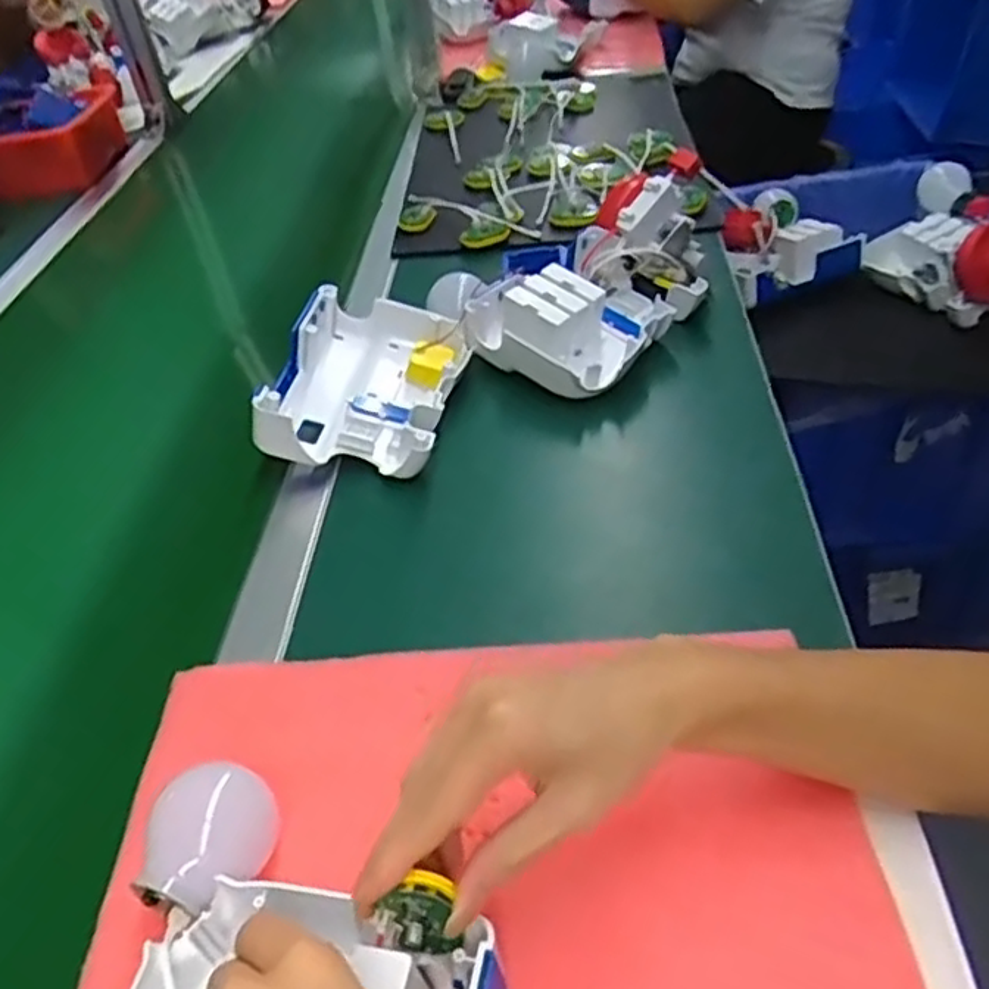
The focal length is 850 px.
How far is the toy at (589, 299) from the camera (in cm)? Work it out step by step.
Endpoints: (467, 336), (696, 157)
Physical size: about 25.8 cm
Size in pixels = sqrt((696 - 467)^2 + (336 - 157)^2) = 291 px
Distance from the camera = focal length * physical size / size in pixels = 850 * 25.8 / 291 = 75.4 cm
